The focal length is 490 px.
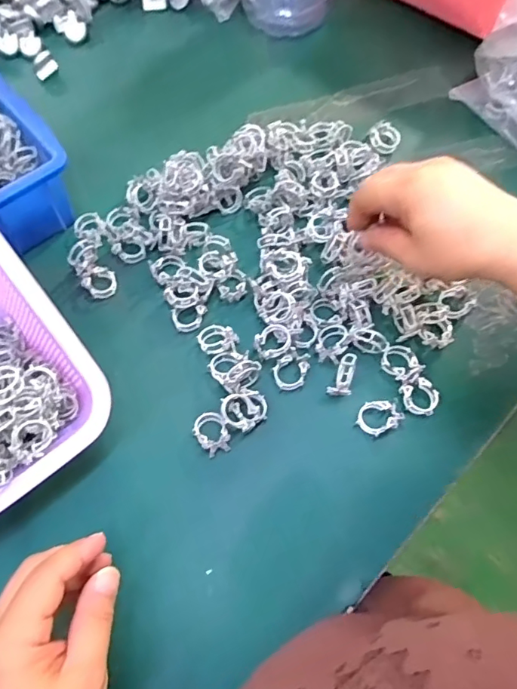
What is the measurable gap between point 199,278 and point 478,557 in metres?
0.890

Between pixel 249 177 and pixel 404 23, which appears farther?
pixel 404 23

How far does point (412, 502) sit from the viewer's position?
361mm

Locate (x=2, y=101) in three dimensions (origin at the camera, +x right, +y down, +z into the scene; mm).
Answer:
(-225, -209, 441)

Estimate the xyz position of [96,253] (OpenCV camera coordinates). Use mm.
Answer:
(-146, -79, 442)

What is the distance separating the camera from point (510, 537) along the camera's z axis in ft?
3.275

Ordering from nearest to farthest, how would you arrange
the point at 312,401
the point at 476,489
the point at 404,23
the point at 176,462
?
1. the point at 176,462
2. the point at 312,401
3. the point at 404,23
4. the point at 476,489

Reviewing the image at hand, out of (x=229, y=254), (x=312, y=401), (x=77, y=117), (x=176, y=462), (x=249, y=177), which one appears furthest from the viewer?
(x=77, y=117)

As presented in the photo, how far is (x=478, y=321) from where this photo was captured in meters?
0.439

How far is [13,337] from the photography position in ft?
1.169

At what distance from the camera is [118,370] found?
384mm

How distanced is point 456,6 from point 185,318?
459mm

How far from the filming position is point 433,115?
54.1 centimetres

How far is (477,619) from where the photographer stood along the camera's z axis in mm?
242

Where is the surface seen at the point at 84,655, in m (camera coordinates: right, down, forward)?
(-0.090, 0.161, 0.229)

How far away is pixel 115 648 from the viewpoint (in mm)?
294

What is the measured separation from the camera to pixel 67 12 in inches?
23.11

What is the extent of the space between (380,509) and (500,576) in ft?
2.615

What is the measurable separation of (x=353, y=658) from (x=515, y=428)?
39.17 inches

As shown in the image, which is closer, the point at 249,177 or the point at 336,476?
the point at 336,476

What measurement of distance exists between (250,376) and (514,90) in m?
0.388

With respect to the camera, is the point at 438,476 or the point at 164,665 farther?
the point at 438,476

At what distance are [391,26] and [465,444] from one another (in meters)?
0.500
